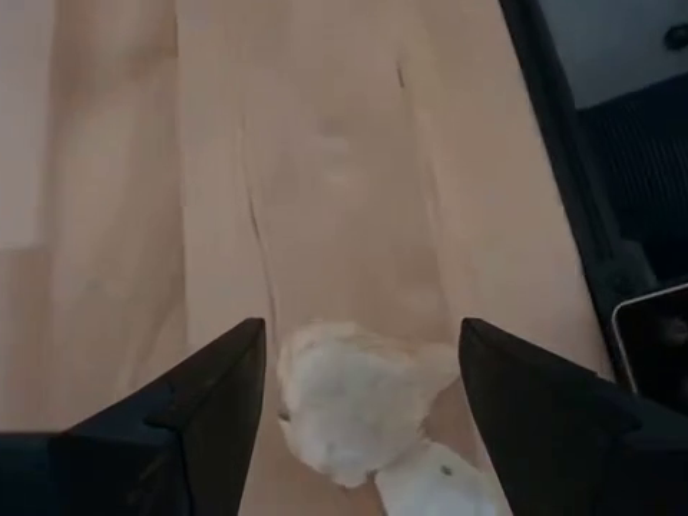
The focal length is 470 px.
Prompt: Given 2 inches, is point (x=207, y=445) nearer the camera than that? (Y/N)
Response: N.

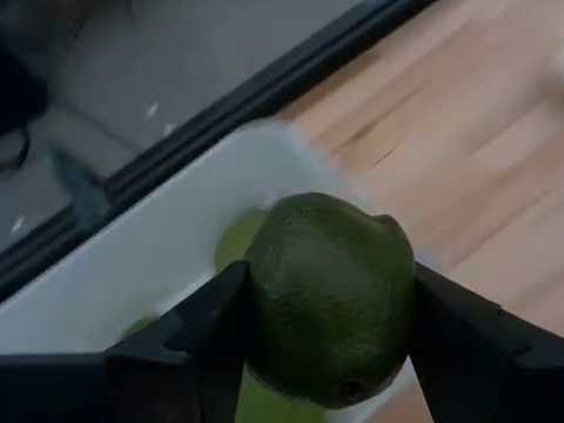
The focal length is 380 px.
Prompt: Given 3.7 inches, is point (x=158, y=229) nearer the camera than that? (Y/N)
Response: N.

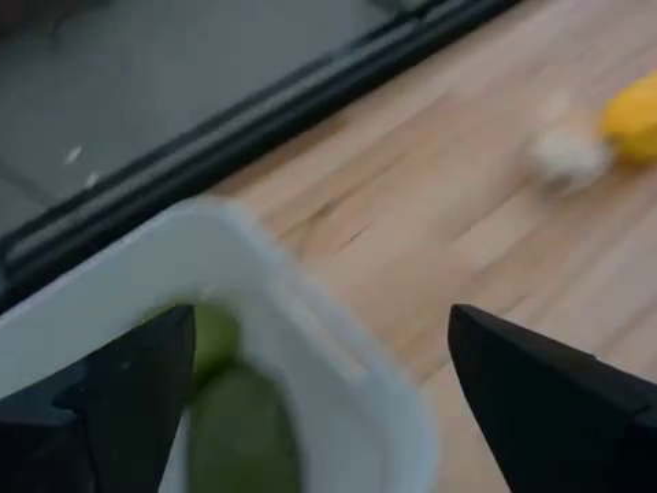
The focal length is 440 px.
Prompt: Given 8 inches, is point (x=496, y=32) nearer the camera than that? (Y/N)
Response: N.

